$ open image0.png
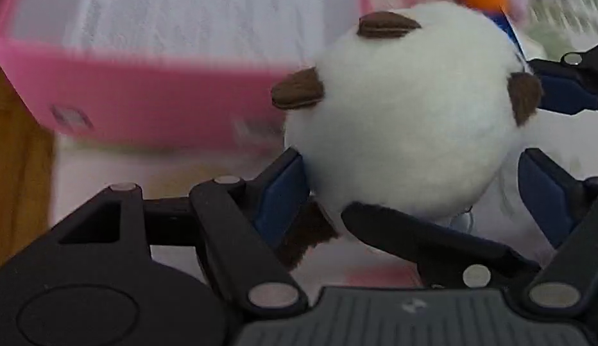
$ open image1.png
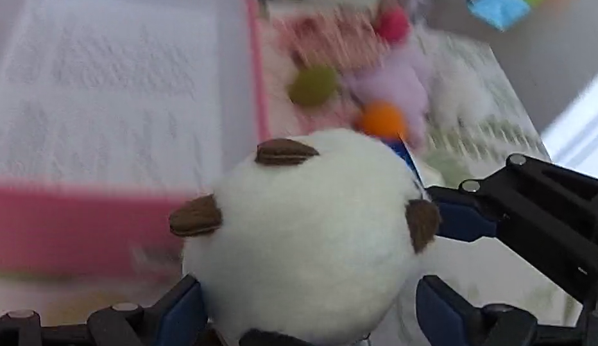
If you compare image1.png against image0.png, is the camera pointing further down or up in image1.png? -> up
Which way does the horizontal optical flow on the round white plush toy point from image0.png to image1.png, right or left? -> left
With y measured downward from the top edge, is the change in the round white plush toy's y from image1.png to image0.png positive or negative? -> negative
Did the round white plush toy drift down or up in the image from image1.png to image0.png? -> up
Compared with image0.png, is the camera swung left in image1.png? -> no
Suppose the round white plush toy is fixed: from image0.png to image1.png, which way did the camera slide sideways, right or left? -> right
